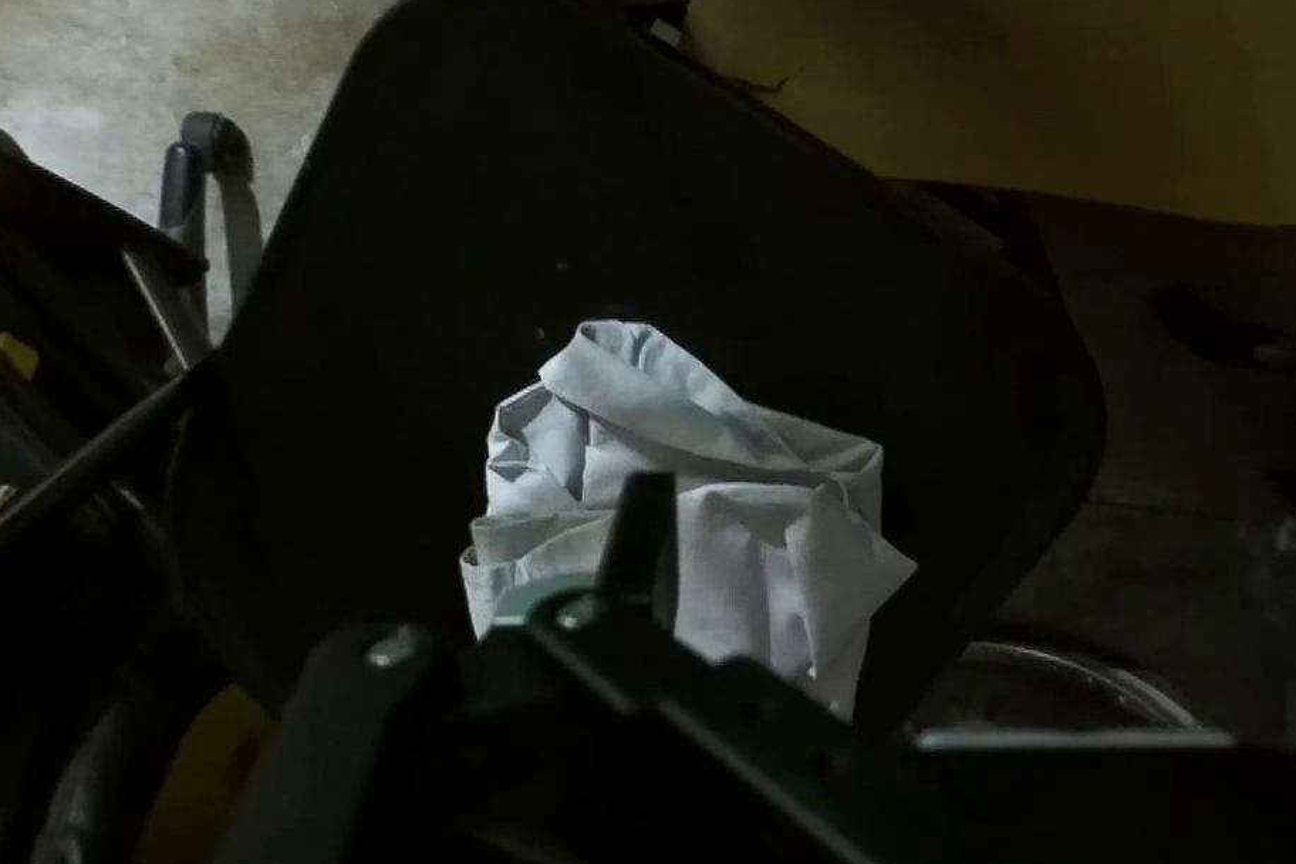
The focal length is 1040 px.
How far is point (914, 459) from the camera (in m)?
0.492
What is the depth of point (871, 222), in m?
0.463
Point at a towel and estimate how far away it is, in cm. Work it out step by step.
Pixel: (789, 560)
Edge pixels: (488, 463), (904, 556)
Span in the image = √((904 − 488)² + (556 − 463)²) = 426 px
Actual span ≈ 20.0 cm
Distance = focal length × actual span ÷ span in the image = 1040 × 20.0 ÷ 426 = 48.8 cm
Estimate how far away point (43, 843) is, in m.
0.632
